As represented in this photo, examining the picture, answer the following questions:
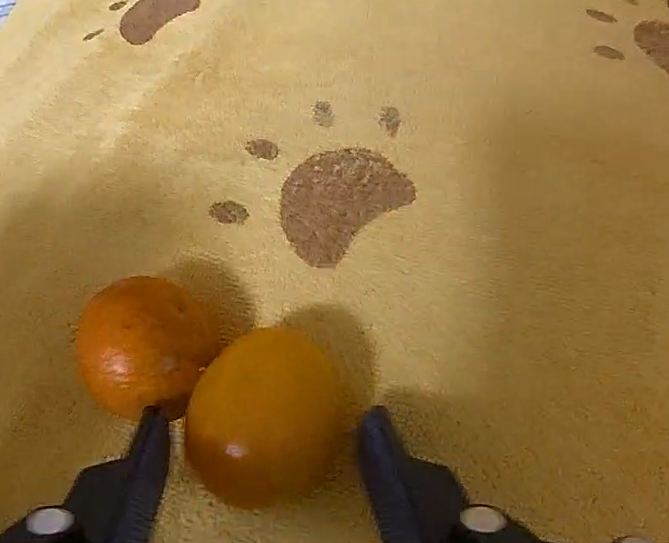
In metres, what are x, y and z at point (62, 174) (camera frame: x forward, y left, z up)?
(0.179, 0.102, 0.038)

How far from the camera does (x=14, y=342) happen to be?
0.473 feet

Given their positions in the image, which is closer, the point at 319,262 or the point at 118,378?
the point at 118,378

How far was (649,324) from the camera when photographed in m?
0.125

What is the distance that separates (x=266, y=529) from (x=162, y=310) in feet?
0.191

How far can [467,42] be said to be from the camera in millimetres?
186

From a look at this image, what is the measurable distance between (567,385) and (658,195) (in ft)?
0.233

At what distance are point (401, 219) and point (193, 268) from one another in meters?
0.062

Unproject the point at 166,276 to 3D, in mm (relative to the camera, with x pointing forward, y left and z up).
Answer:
(151, 49, -1)

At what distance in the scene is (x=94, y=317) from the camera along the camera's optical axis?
0.383 feet

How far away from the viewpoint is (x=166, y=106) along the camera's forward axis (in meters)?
0.190

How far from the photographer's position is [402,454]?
0.097 meters

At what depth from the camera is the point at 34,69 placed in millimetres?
224

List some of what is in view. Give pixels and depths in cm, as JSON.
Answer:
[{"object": "yellow paw-print blanket", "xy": [526, 259], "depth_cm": 14.0}, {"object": "smooth oval orange fruit", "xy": [261, 414], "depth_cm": 10.5}]

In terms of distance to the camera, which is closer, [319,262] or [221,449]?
[221,449]

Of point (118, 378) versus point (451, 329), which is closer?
point (118, 378)

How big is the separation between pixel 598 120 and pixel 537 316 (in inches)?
3.08

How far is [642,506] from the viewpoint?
0.103 metres
